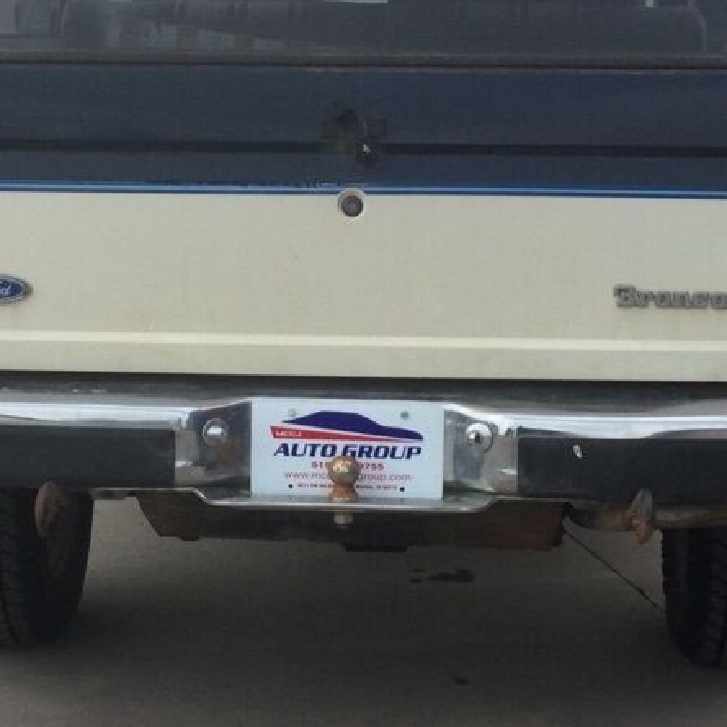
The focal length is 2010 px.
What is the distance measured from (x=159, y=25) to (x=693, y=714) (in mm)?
1918

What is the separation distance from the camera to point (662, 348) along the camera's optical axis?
3821 millimetres

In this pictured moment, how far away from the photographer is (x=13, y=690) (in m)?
4.54

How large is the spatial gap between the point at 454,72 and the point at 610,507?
89 cm

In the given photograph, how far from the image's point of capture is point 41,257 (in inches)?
151

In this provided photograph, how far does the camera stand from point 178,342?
152 inches

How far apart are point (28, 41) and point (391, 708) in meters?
1.68

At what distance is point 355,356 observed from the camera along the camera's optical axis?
3.84 m

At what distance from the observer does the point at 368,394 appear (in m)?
3.84

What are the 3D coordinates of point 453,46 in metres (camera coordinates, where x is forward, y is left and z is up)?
(3.85, -0.17, 0.61)

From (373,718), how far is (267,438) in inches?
35.9

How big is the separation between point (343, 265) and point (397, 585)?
5.65 feet

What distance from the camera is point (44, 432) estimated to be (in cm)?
380

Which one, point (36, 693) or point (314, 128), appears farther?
point (36, 693)

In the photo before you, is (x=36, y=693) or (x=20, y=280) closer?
(x=20, y=280)

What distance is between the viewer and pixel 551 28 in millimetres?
3876

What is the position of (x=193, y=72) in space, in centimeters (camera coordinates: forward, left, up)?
(379, 32, 55)

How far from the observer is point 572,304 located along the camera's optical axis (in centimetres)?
381

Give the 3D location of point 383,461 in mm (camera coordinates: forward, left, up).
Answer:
(3813, -37, -186)

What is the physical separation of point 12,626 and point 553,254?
1.62 metres

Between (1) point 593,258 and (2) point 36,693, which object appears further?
(2) point 36,693
